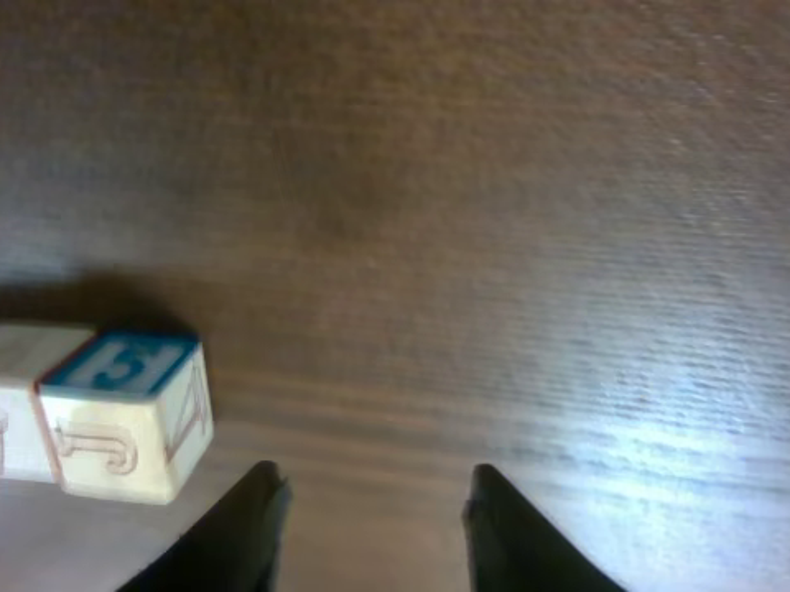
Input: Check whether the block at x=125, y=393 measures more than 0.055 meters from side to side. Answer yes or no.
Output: No
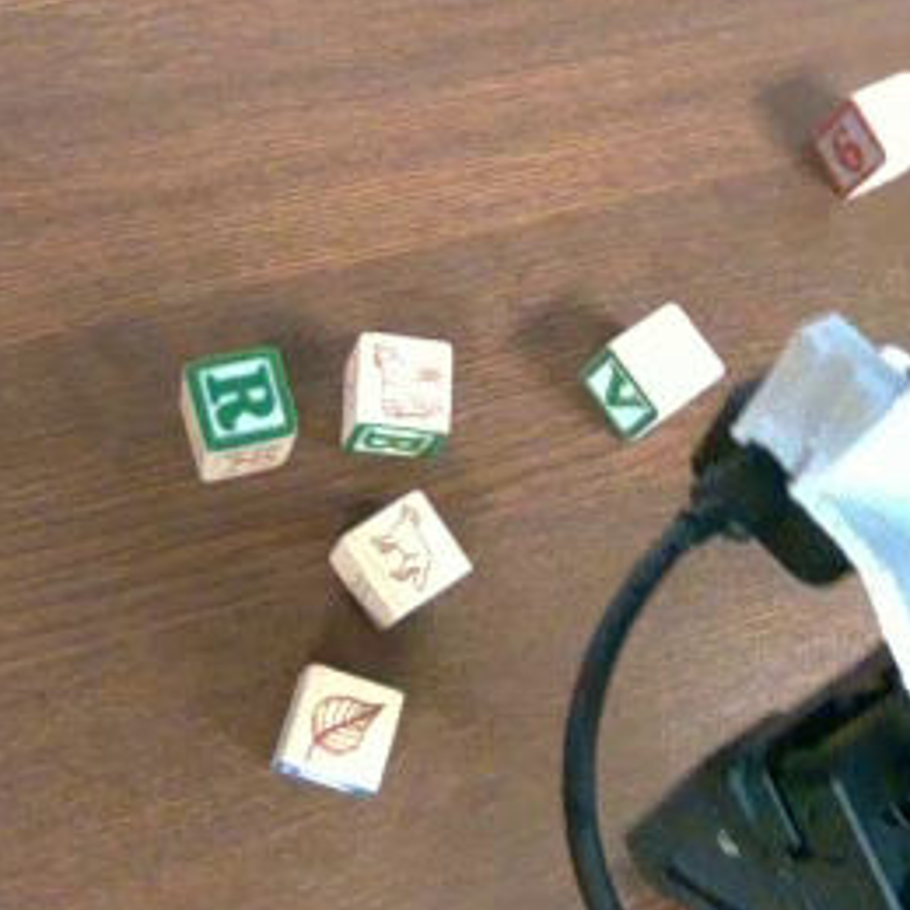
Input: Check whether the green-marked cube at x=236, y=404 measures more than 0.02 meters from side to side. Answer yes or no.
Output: Yes
